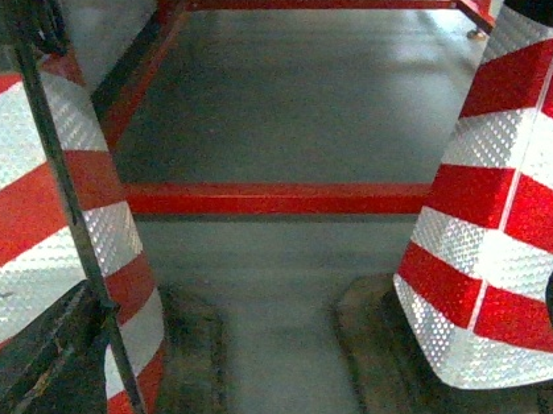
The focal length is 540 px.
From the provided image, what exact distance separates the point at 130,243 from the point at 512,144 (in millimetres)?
403

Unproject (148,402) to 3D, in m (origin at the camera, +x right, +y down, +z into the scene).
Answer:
(-0.136, 0.208, 0.578)

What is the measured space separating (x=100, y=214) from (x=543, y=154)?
0.415 m

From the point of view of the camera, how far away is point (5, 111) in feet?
1.320

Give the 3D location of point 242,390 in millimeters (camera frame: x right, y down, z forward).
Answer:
(-46, 247, 730)

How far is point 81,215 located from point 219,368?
0.332 meters

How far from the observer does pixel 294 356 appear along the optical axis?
77.6 cm

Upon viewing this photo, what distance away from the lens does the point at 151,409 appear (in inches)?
23.00

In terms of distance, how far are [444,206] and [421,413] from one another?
10.02 inches

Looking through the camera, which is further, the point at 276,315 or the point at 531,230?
the point at 276,315

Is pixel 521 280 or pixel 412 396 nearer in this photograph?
pixel 521 280

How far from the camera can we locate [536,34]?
18.39 inches

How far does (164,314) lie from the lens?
76.0cm

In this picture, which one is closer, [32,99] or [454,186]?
[32,99]

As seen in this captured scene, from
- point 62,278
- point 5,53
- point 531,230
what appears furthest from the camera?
point 531,230

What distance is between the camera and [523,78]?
485mm

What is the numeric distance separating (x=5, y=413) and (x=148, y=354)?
0.556m

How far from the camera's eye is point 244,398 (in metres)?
0.718

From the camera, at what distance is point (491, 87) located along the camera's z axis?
533 millimetres

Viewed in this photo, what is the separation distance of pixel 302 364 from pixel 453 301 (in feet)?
0.853

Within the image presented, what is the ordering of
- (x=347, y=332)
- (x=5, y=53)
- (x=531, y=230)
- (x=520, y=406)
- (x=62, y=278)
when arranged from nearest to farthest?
(x=5, y=53) → (x=62, y=278) → (x=531, y=230) → (x=520, y=406) → (x=347, y=332)

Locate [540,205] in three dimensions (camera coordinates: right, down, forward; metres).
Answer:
(0.258, -0.002, 0.522)

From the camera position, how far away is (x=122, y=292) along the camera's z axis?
0.533 m
